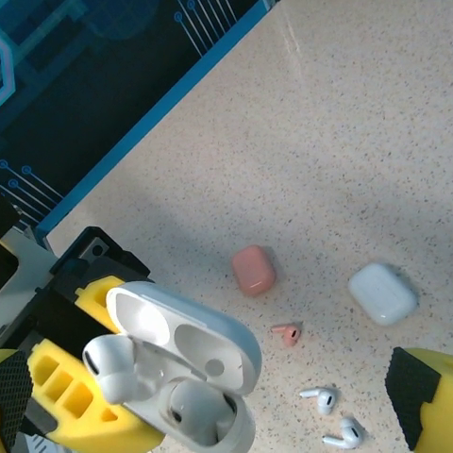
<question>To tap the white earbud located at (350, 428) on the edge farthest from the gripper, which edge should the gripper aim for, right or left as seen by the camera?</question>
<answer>Right.</answer>
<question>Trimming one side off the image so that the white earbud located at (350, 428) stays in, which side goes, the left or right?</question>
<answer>Left.</answer>
